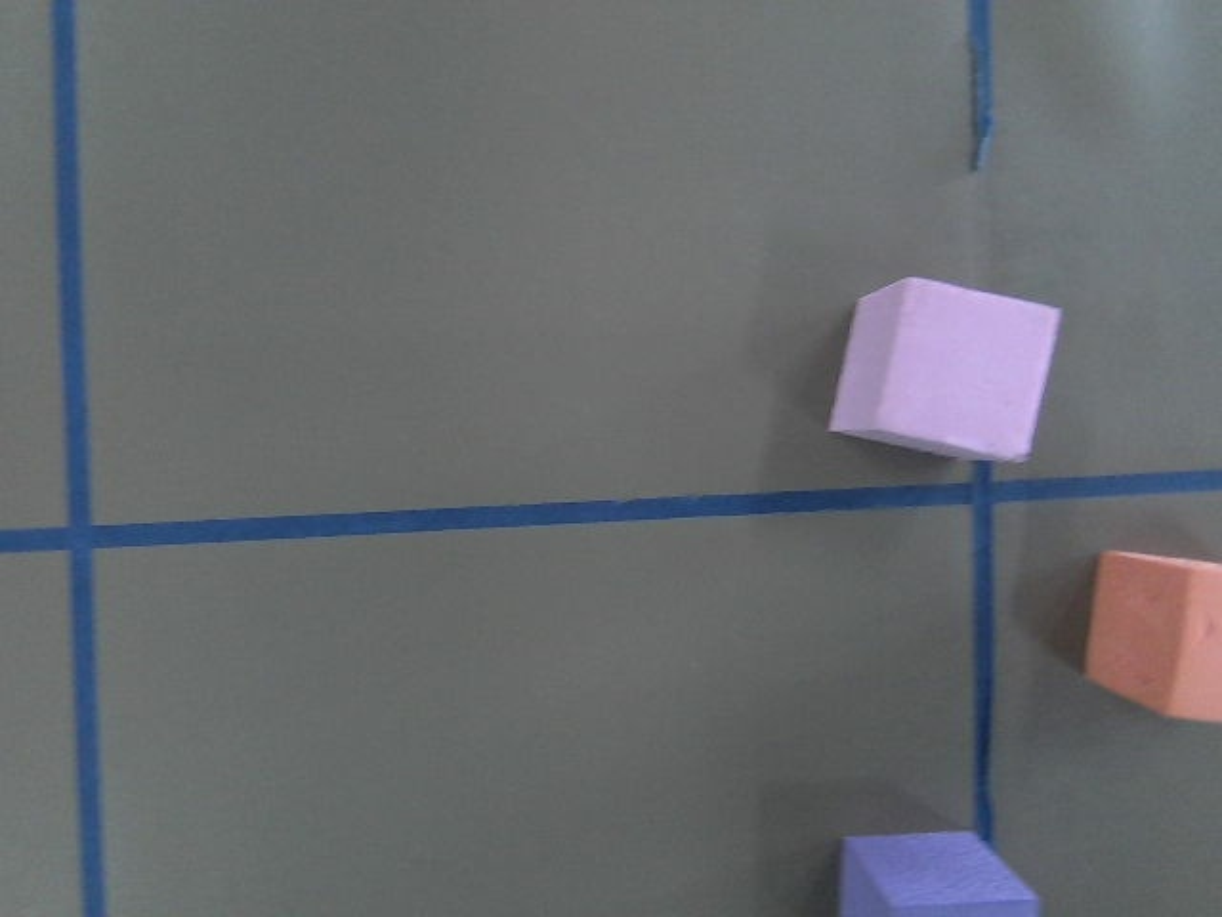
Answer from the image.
From the image, the width of the pink block at (944, 373) is estimated at 8 cm.
The estimated depth of the pink block at (944, 373) from the camera is 34 cm.
